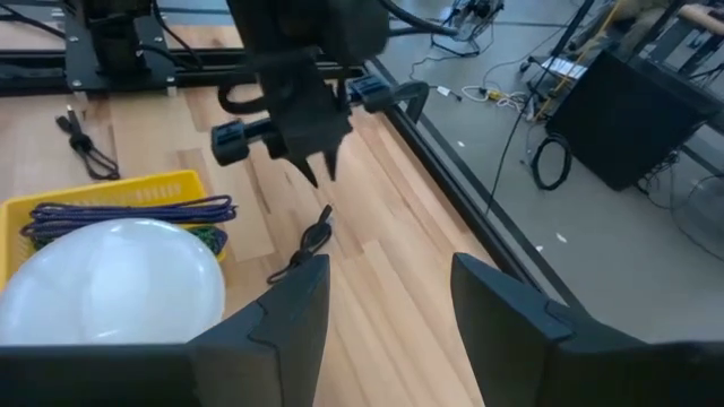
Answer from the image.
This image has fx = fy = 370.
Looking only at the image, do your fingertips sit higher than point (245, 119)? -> No
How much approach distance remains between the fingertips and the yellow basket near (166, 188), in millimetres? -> About 250 mm
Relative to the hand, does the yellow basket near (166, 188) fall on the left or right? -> Left
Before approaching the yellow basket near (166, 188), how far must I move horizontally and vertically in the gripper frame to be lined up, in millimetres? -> Left: 203 mm, down: 56 mm
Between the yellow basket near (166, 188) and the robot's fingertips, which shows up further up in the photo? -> The yellow basket near (166, 188)
